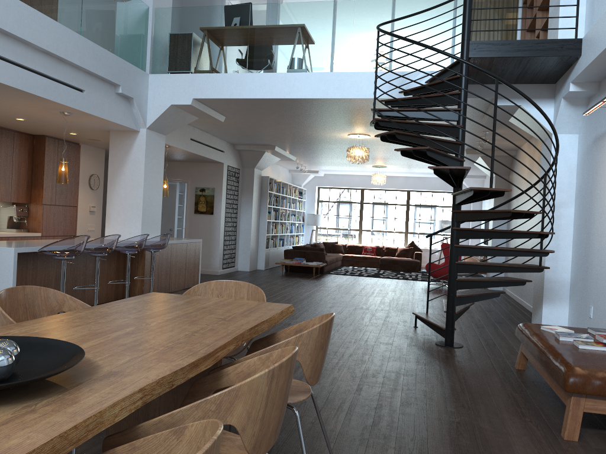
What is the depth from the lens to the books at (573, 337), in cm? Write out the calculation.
Edge pixels: (554, 336), (593, 338)
Physical size parallel to the image plane ≈ 30.5 cm
Apparent size = √((593 − 554)² + (338 − 336)²) = 39 px
Focal length ≈ 520 px
Depth = focal length × physical size ÷ apparent size = 520 × 30.5 ÷ 39 = 406.7 cm
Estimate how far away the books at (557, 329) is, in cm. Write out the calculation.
Edge pixels: (540, 329), (572, 330)
Physical size parallel to the image plane ≈ 26.8 cm
Apparent size = √((572 − 540)² + (330 − 329)²) = 32 px
Depth = focal length × physical size ÷ apparent size = 520 × 26.8 ÷ 32 = 435.5 cm
